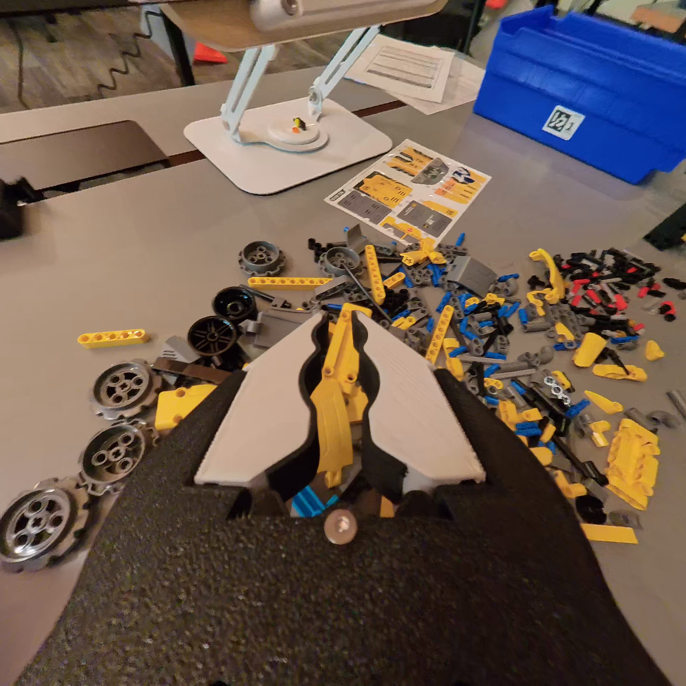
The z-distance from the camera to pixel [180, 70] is 56.4 in.
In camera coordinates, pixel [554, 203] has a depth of 14.2 in.
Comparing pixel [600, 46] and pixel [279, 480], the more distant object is pixel [600, 46].
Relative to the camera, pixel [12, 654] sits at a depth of 4.9 in.
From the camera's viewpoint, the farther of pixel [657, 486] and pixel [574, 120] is pixel [574, 120].
